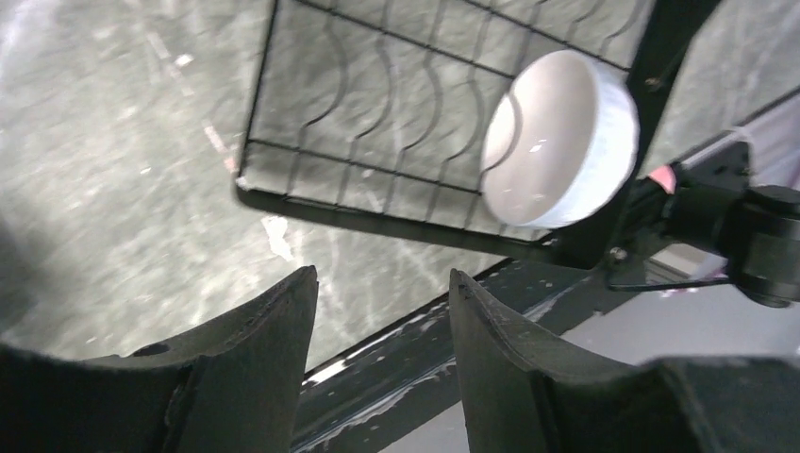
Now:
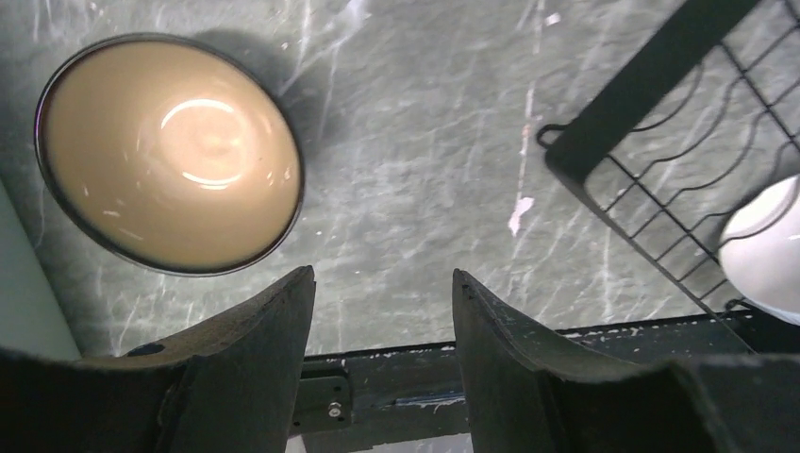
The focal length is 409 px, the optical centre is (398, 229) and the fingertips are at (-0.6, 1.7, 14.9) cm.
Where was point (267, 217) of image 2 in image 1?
out of view
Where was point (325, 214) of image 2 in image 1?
[84, 321]
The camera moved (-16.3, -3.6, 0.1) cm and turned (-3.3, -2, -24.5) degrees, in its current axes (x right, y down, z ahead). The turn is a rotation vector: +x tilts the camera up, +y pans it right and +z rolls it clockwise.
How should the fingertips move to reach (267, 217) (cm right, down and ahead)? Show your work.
Match in image 1: out of view, so can't triangulate
Estimated depth: about 23.7 cm
Right of the camera = (x - centre x) * depth / focal length = (267 - 398) * 23.7 / 409 = -7.6 cm
Down from the camera = (y - centre y) * depth / focal length = (217 - 229) * 23.7 / 409 = -0.7 cm
From the fingertips = (right, down, depth) - fingertips = (-7.6, -0.7, 23.7) - (-0.6, 1.7, 14.9) = (-7.0, -2.4, 8.8) cm
Would closing now pinch that exact spot? no
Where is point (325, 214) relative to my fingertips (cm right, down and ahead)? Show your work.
Match in image 1: (84, 321)
Lens distortion: small
Corrected for the turn = (84, 321) rotated by (3.3, 2, 24.5) degrees = (102, 164)
Parallax in x = 102 - 325 = -223 px
Pixels from centre = 102 - 398 = -296 px
Depth = (focal length * move right - pixels from centre * move ahead) / parallax = (409 * (-16.3) - (-296) * 0.1) / (-223) = (-6666.7 - (-29.6)) / (-223) = -6637.1 / (-223) = 29.8 cm
Right of the camera = (x - centre x) * depth / focal length = (325 - 398) * 29.8 / 409 = -5.3 cm
Down from the camera = (y - centre y) * depth / focal length = (214 - 229) * 29.8 / 409 = -1.1 cm
From the fingertips = (right, down, depth) - fingertips = (-5.3, -1.1, 29.8) - (-0.6, 1.7, 14.9) = (-4.7, -2.8, 14.9) cm
Would closing now pinch that exact spot? no
